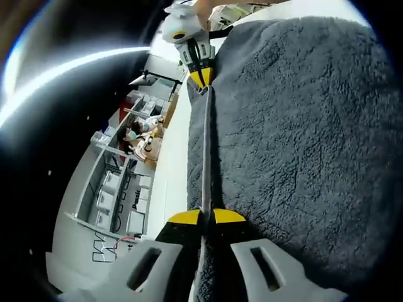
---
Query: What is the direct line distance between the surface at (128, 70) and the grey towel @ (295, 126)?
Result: 5.09 m
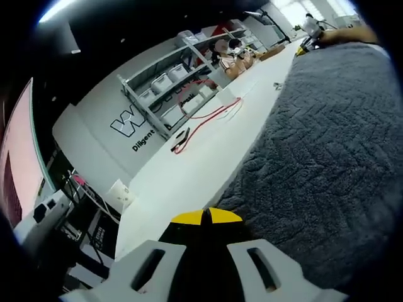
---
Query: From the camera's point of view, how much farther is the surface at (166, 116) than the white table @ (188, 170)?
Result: 1.90 m
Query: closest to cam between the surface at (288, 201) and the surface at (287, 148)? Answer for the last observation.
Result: the surface at (288, 201)
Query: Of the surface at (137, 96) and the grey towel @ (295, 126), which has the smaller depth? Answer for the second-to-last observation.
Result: the grey towel @ (295, 126)
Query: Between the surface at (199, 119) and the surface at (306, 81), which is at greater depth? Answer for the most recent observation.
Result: the surface at (199, 119)
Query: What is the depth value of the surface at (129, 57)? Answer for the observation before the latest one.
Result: 3.01 m
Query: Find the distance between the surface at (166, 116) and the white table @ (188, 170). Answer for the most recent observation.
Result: 2.08 m
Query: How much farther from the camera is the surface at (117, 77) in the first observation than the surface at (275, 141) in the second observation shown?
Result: 2.80 m
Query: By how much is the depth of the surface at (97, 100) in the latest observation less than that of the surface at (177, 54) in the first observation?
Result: 2.36 m
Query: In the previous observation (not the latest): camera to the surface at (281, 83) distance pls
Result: 0.09 m
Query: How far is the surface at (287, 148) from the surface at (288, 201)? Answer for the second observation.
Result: 0.06 m
